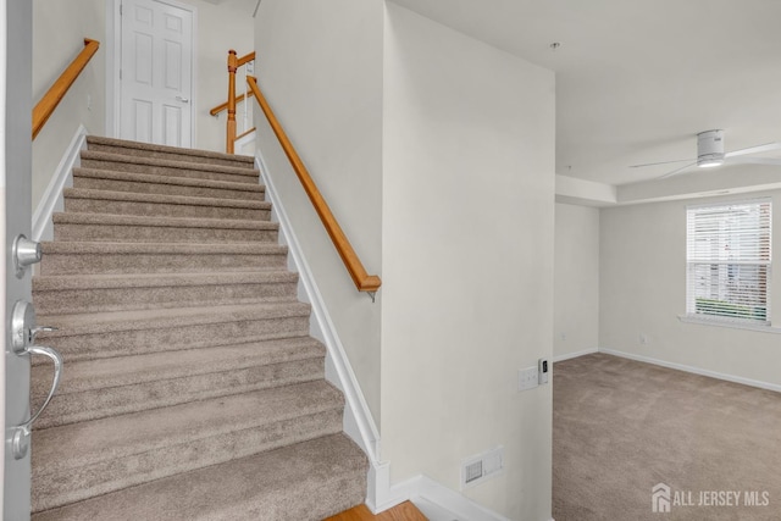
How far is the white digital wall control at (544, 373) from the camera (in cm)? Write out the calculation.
Edge pixels: (544, 358), (544, 384)
Physical size ≈ 14.5 cm
Size in pixels = 384 − 358 = 26 px
Focal length ≈ 390 px
Depth = focal length × physical size ÷ size in pixels = 390 × 14.5 ÷ 26 = 217.5 cm
